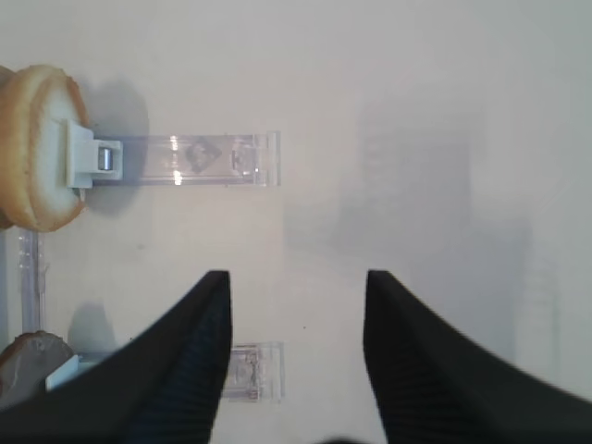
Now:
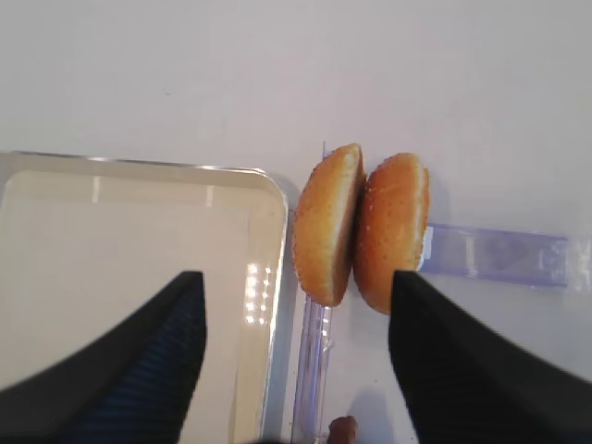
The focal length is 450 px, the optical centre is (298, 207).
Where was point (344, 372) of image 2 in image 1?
[62, 290]
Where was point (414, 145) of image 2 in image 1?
[107, 55]
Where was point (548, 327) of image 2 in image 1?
[244, 220]
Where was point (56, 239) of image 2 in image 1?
out of view
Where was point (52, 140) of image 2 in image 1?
out of view
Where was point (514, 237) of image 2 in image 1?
[209, 140]
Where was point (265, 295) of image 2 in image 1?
out of view
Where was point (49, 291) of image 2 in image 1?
out of view
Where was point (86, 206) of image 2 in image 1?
out of view
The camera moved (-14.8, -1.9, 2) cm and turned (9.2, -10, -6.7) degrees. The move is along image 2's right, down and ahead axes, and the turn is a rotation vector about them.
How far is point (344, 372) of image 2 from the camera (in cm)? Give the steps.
Match in image 1: (62, 290)
Lens distortion: small
Without the rotation = (62, 290) rotated by (-9.2, 10, 6.7) degrees = (136, 335)
Parallax in x = 136 - 344 = -208 px
Pixels from centre = 136 - 298 = -162 px
Depth = (focal length * move right - pixels from centre * move ahead) / parallax = (450 * (-14.8) - (-162) * 2) / (-208) = (-6660 - (-324)) / (-208) = -6336 / (-208) = 30.5 cm
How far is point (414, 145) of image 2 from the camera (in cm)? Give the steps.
Match in image 1: (107, 55)
Lens distortion: small
Without the rotation = (107, 55) rotated by (-9.2, 10, 6.7) degrees = (213, 123)
Parallax in x = 213 - 414 = -201 px
Pixels from centre = 213 - 298 = -85 px
Depth = (focal length * move right - pixels from centre * move ahead) / parallax = (450 * (-14.8) - (-85) * 2) / (-201) = (-6660 - (-170)) / (-201) = -6490 / (-201) = 32.3 cm
